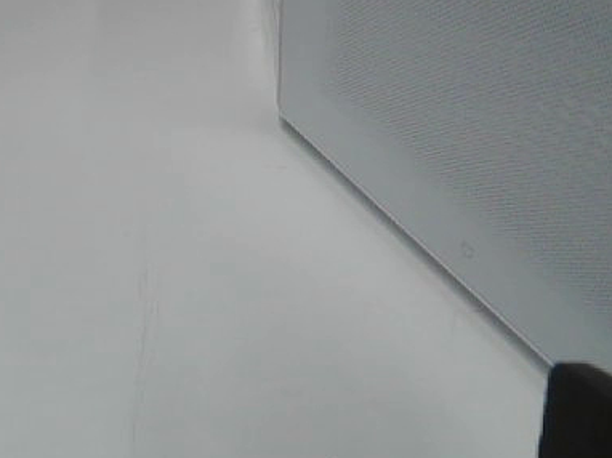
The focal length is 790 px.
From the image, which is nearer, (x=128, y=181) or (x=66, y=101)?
(x=128, y=181)

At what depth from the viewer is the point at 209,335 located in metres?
0.433

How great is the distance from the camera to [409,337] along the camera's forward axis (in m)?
0.438

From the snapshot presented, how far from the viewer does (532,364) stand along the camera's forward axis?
1.411 feet

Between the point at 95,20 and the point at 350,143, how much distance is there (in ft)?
0.911

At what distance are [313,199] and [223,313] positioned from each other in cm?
10.6

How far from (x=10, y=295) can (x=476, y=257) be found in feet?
0.869

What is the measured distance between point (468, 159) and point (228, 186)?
0.171 m

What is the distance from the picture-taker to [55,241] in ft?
1.566

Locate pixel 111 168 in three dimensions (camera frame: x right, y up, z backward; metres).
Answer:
(-0.131, 0.041, -0.524)

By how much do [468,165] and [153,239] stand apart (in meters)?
0.194

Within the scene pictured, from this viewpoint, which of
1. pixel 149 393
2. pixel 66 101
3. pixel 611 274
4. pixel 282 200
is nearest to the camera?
pixel 611 274

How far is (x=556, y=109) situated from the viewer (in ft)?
1.138

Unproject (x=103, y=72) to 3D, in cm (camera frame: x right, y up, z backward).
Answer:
(-15.5, 12.0, -59.8)

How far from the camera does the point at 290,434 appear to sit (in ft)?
1.294

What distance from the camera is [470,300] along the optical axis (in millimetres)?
459

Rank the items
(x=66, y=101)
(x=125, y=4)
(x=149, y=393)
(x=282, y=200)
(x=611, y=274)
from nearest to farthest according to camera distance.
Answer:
1. (x=611, y=274)
2. (x=149, y=393)
3. (x=282, y=200)
4. (x=66, y=101)
5. (x=125, y=4)

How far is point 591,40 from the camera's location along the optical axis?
1.045 ft

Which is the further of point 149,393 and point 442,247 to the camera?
point 442,247

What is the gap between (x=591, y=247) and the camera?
0.360 m

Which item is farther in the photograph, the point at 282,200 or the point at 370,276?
the point at 282,200

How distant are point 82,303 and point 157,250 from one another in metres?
0.057

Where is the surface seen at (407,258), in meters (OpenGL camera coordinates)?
(0.060, -0.018, -0.478)
